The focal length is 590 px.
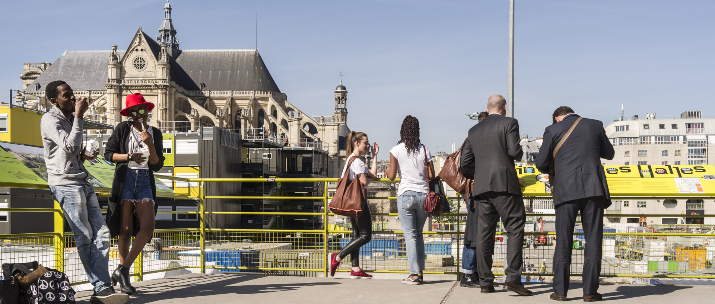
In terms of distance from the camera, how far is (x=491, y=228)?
4.87m

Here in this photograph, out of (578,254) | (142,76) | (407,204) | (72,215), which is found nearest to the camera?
(72,215)

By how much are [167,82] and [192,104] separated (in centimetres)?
351

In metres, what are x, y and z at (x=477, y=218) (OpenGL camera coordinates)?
(1.05, -0.58, -5.20)

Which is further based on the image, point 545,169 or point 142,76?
point 142,76

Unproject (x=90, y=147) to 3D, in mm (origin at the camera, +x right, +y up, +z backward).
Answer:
(-1996, 33, -4441)

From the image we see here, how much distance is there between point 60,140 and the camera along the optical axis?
4246 millimetres

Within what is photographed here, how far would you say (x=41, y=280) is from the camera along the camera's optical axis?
3.96 m

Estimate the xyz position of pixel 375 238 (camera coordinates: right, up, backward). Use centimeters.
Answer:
(21, -97, -666)

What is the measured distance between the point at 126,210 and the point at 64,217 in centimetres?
78

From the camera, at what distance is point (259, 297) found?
4828 mm

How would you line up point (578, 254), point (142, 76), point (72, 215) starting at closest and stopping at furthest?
point (72, 215)
point (578, 254)
point (142, 76)

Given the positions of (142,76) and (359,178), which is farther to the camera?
(142,76)

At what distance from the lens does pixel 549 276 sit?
231 inches

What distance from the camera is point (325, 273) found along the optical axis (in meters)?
6.40

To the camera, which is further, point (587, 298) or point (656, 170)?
point (656, 170)

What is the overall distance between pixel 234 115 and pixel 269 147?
19577 millimetres

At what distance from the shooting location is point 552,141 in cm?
471

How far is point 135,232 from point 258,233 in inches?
85.6

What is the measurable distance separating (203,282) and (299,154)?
5549cm

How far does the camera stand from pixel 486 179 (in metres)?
4.77

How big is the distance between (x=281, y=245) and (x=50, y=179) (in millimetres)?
3217

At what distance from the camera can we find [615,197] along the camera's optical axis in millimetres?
5801
